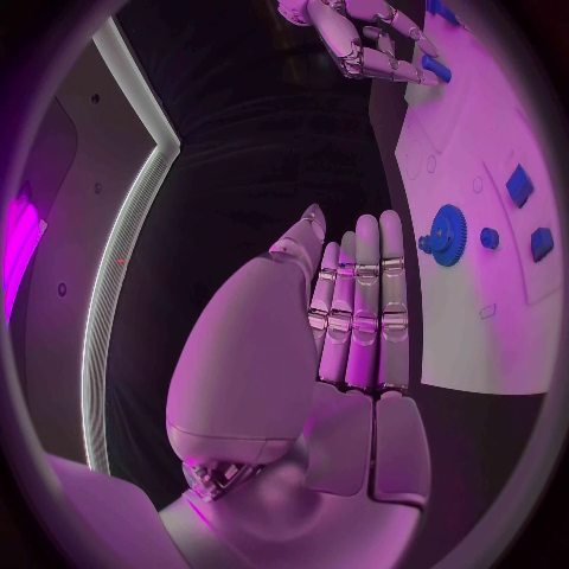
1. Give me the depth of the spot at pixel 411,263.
24.4 centimeters
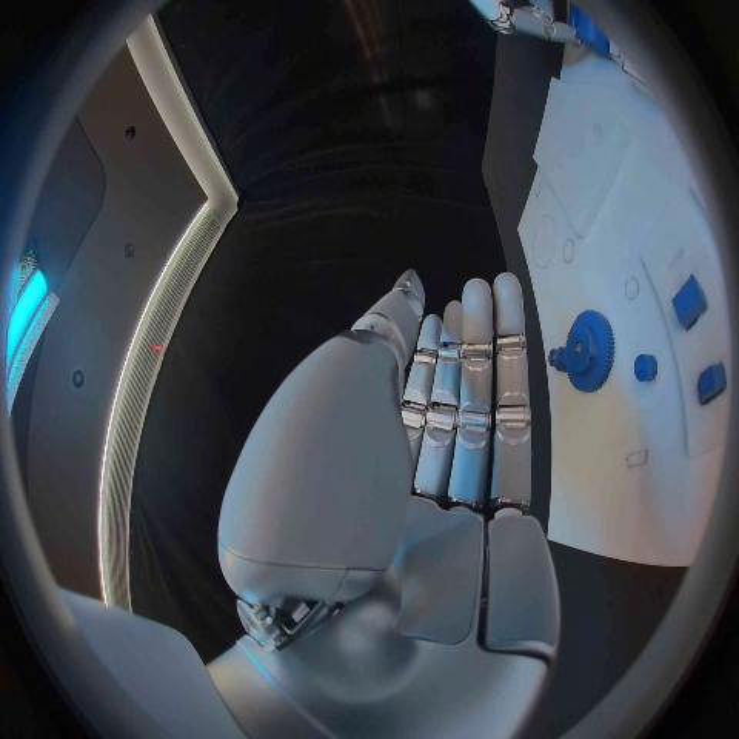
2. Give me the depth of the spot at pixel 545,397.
21.7 centimeters
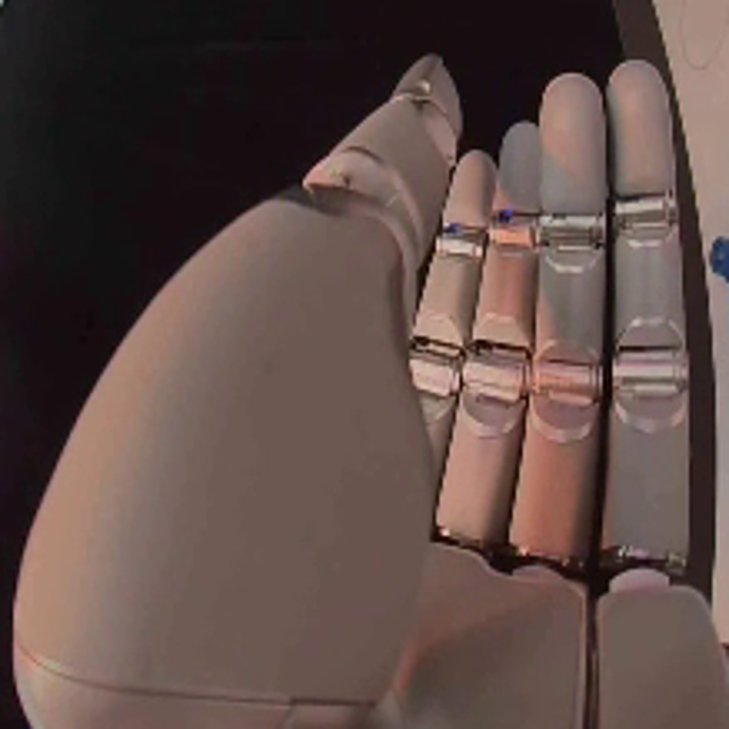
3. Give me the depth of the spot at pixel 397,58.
78.4 centimeters
